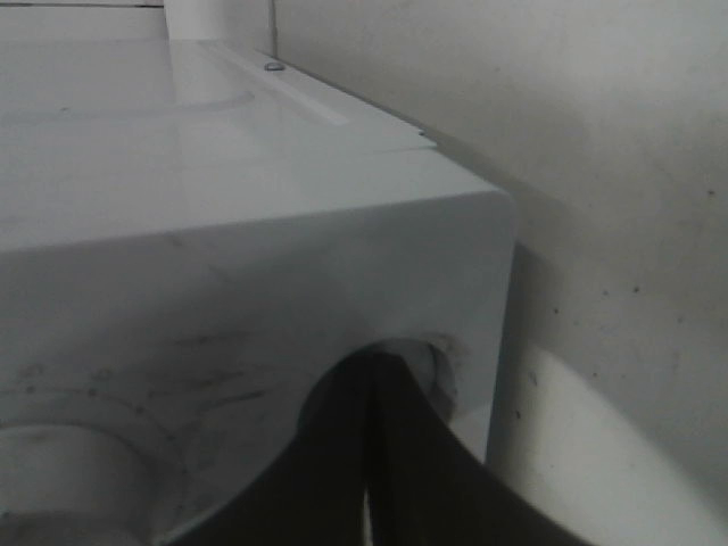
Taking the spot at pixel [238, 209] as the reference, how far behind it is the spot at pixel [545, 471] in depth in millimeters? Number only. -> 51
Taking the spot at pixel [433, 251] as the reference, how far behind it is the spot at pixel [366, 63] in depth in millimeters? Number only. -> 107
Of the spot at pixel [147, 449] and the spot at pixel [436, 494], which sits deeper in the scene? -> spot at pixel [147, 449]
what is distance of the spot at pixel [639, 173] to the camera
Use millimeters. Number only. -> 105
What's the length of the vector from the spot at pixel [147, 449] to the spot at pixel [545, 471] in millimeters? Number only. -> 97
